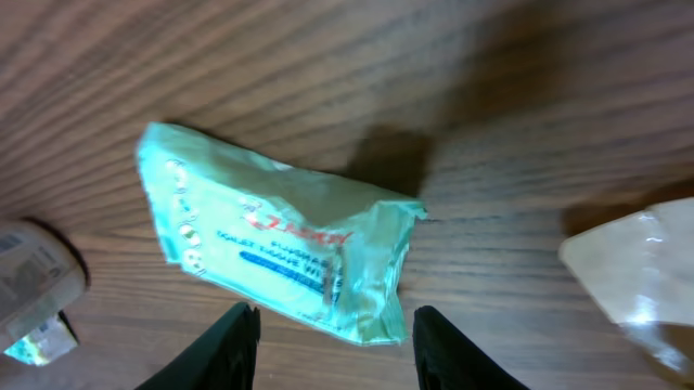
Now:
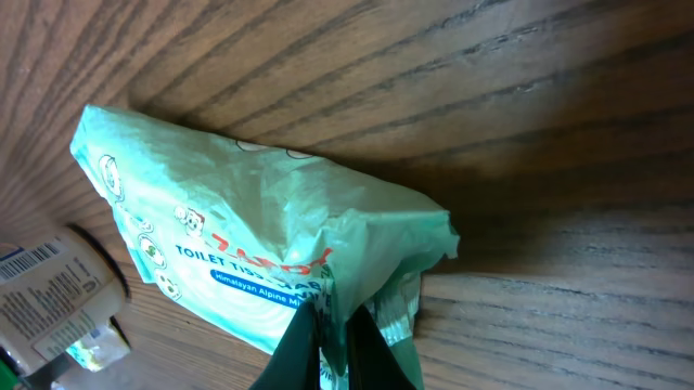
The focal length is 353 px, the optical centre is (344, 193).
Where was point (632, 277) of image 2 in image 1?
[460, 209]
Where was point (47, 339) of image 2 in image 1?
[15, 321]
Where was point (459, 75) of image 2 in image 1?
[368, 100]
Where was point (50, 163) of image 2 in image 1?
[16, 159]
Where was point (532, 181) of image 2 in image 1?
[409, 158]
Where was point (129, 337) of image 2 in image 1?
[77, 330]
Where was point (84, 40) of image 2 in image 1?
[85, 58]
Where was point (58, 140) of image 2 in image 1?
[30, 138]
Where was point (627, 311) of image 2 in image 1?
[460, 229]
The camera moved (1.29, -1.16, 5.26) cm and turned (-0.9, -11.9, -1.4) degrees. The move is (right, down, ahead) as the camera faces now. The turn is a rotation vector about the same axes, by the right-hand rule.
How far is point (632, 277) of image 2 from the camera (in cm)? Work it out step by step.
Same point in image 1: (460, 209)
Lens distortion: small
Without the rotation = (460, 209) rotated by (0.9, 11.9, 1.4) degrees = (548, 209)
Shift in x = 548 - 632 = -84 px
Pixels from centre = 548 - 344 = 204 px
Depth = (focal length * move right - pixels from centre * move ahead) / shift = (353 * 1.29 - 204 * 5.26) / (-84) = (455.37 - 1073.04) / (-84) = -617.67 / (-84) = 7.4 cm
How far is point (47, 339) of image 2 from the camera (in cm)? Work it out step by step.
Same point in image 1: (15, 321)
Lens distortion: small
Without the rotation = (15, 321) rotated by (0.9, 11.9, 1.4) degrees = (130, 291)
Shift in x = 130 - 47 = 83 px
Pixels from centre = 130 - 344 = -214 px
Depth = (focal length * move right - pixels from centre * move ahead) / shift = (353 * 1.29 - (-214) * 5.26) / 83 = (455.37 - (-1125.64)) / 83 = 1581.01 / 83 = 19.0 cm
